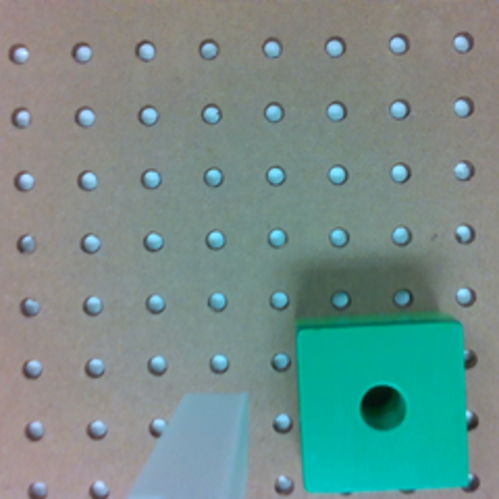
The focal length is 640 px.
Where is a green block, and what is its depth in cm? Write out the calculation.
Location: (383, 379)
Edge pixels: (299, 407), (463, 399)
Size in the image = sqrt((463 - 299)^2 + (407 - 399)^2) = 164 px
True size ≈ 5.9 cm
Distance = focal length * true size / size in the image = 640 * 5.9 / 164 = 23.0 cm
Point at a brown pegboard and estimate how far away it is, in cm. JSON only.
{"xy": [497, 73], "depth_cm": 25.6}
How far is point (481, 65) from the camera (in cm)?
25.6
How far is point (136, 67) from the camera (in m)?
0.256
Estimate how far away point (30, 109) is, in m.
0.257
